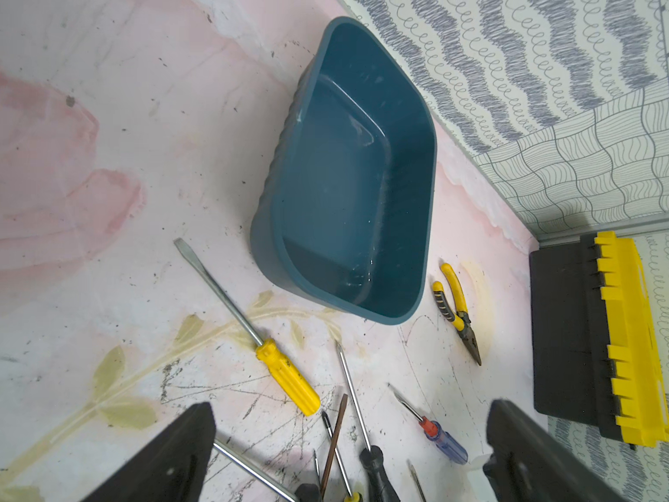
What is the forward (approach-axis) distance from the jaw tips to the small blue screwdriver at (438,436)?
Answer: about 15.0 centimetres
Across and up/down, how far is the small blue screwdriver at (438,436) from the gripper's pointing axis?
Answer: right by 10.2 centimetres, down by 24.2 centimetres
